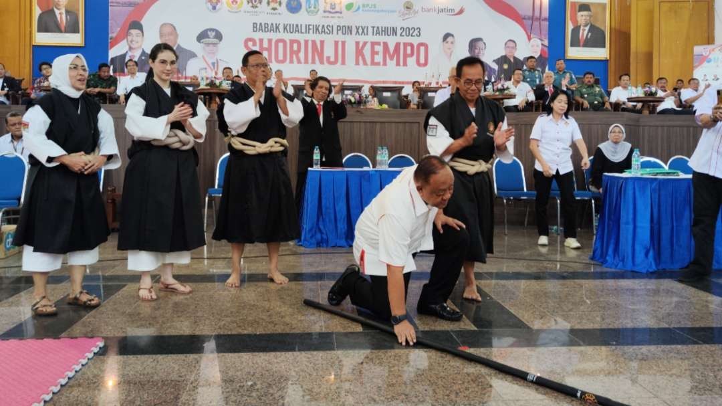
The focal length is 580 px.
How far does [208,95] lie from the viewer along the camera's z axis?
7.50 metres

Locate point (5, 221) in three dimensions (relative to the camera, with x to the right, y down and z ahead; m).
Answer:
(-3.76, 0.19, 6.16)

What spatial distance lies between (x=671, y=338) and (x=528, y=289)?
108 cm

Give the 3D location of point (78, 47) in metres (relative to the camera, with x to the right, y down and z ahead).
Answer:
(-5.66, -3.11, 11.71)

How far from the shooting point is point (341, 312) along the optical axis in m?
3.07

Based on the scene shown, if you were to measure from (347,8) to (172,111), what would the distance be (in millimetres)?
8960

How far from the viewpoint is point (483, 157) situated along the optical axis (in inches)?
131

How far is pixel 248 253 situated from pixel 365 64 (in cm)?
753

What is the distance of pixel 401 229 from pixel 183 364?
106 centimetres

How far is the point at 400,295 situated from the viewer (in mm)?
2549

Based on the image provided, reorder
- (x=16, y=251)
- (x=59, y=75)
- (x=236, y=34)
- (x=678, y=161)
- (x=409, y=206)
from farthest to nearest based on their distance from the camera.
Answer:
1. (x=236, y=34)
2. (x=678, y=161)
3. (x=16, y=251)
4. (x=59, y=75)
5. (x=409, y=206)

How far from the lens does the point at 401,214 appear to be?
2.54m

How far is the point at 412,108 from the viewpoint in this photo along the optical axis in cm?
825

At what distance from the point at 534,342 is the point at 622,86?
30.9ft

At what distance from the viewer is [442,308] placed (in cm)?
306

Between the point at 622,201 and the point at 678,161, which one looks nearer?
the point at 622,201

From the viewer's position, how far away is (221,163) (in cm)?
648

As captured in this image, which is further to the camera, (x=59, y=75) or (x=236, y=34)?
(x=236, y=34)

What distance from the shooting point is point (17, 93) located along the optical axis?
27.7ft

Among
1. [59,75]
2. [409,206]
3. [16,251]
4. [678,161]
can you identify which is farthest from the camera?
[678,161]

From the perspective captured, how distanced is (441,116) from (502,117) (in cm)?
42

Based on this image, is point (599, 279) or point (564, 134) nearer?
point (599, 279)

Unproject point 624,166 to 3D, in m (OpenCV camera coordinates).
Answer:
(2.89, -0.40, 6.41)
